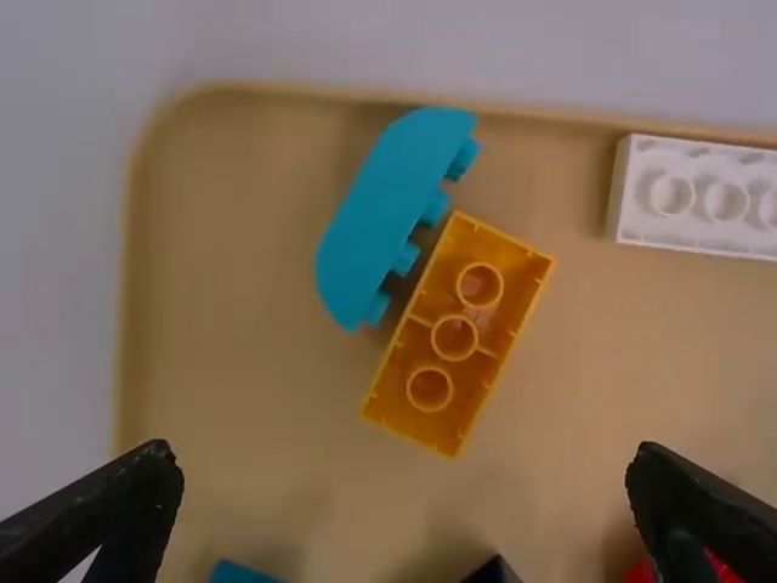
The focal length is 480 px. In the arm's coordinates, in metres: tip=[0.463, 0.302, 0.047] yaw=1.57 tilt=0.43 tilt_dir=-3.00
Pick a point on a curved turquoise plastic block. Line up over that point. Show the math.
Curved turquoise plastic block: at (383, 219)
Going straight down, the gripper lands at: (410, 410)
Offset right in the picture ≈ -0.007 m
Offset up in the picture ≈ 0.053 m
Picture right, in the arm's axes = (cos(yaw), sin(yaw)) = (cos(1.57), sin(1.57)) = (0.001, 1.000)
Picture up, in the arm's axes = (-sin(yaw), cos(yaw)) = (-1.000, 0.001)
Move = offset right × picture right + offset up × picture up = -0.007 × (0.001, 1.000) + 0.053 × (-1.000, 0.001) = (-0.053, -0.007) m
Goal = tip + move = (0.463, 0.302) + (-0.053, -0.007) = (0.410, 0.295) m
Distance to move = √((-0.053)² + (-0.007)²) = 0.053 m
Lined up to begin with (within 0.02 m)? 0.053 ≥ 0.02, so no
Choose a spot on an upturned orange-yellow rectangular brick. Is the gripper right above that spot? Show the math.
Upturned orange-yellow rectangular brick: at (455, 339)
Going straight down, the gripper lands at: (410, 410)
Offset right in the picture ≈ 0.013 m
Offset up in the picture ≈ 0.020 m
Picture right, in the arm's axes = (cos(yaw), sin(yaw)) = (cos(1.57), sin(1.57)) = (0.001, 1.000)
Picture up, in the arm's axes = (-sin(yaw), cos(yaw)) = (-1.000, 0.001)
Move = offset right × picture right + offset up × picture up = 0.013 × (0.001, 1.000) + 0.020 × (-1.000, 0.001) = (-0.020, 0.013) m
Goal = tip + move = (0.463, 0.302) + (-0.020, 0.013) = (0.443, 0.315) m
Distance to move = √((-0.020)² + 0.013²) = 0.024 m
Lined up (within 0.02 m)? 0.024 ≥ 0.02, so no
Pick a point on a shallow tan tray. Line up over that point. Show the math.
Shallow tan tray: at (244, 316)
Going straight down, the gripper lands at: (410, 410)
Offset right in the picture ≈ -0.056 m
Offset up in the picture ≈ 0.026 m
Picture right, in the arm's axes = (cos(yaw), sin(yaw)) = (cos(1.57), sin(1.57)) = (0.001, 1.000)
Picture up, in the arm's axes = (-sin(yaw), cos(yaw)) = (-1.000, 0.001)
Move = offset right × picture right + offset up × picture up = -0.056 × (0.001, 1.000) + 0.026 × (-1.000, 0.001) = (-0.026, -0.056) m
Goal = tip + move = (0.463, 0.302) + (-0.026, -0.056) = (0.437, 0.246) m
Distance to move = √((-0.026)² + (-0.056)²) = 0.062 m
Lined up to begin with (within 0.02 m)? 0.062 ≥ 0.02, so no
